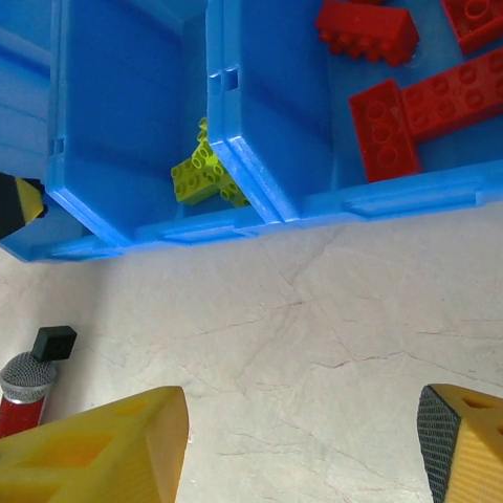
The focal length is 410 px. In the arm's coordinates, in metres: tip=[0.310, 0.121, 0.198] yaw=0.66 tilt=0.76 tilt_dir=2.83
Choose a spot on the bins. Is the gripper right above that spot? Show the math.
Bins: pixel (439, 194)
Going straight down, the gripper lands at: (445, 347)
Error right in the image ≈ 0.010 m
Error up in the image ≈ 0.083 m
Image right, in the arm's axes = (cos(yaw), sin(yaw)) = (cos(0.66), sin(0.66)) = (0.790, 0.613)
Image up, in the arm's axes = (-sin(yaw), cos(yaw)) = (-0.613, 0.790)
Move = error right * image right + error up * image up = 0.010 * (0.790, 0.613) + 0.083 * (-0.613, 0.790) = (-0.043, 0.072) m
Target = tip + move = (0.310, 0.121) + (-0.043, 0.072) = (0.267, 0.193) m
Distance to move = sqrt((-0.043)^2 + 0.072^2) = 0.084 m
Lined up (within 0.02 m)? 0.084 >= 0.02, so no
